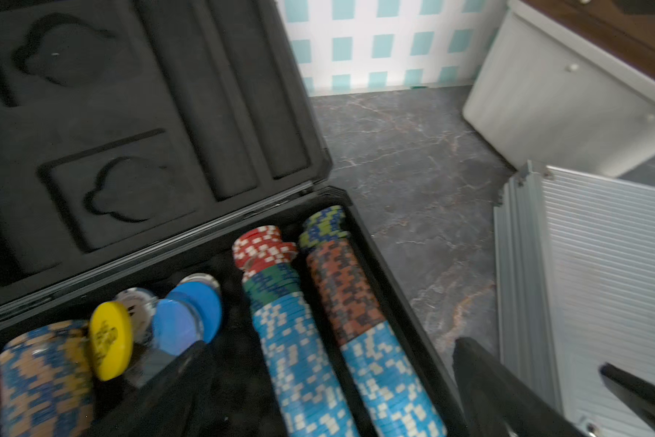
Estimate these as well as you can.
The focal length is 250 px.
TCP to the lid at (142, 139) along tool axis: 6 inches
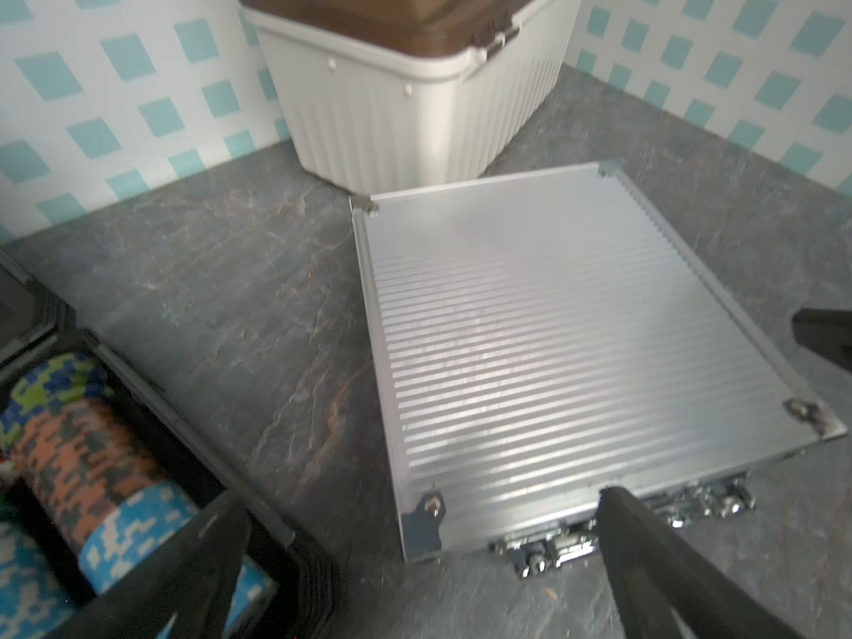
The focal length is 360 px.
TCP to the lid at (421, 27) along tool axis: 7 inches
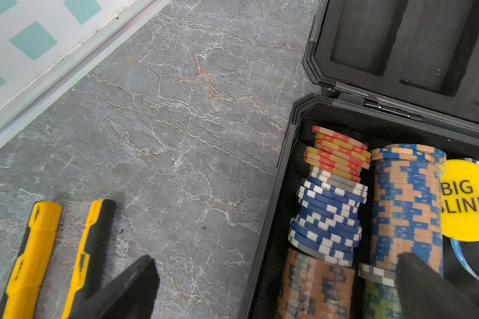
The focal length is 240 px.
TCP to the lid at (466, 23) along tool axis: 5 inches
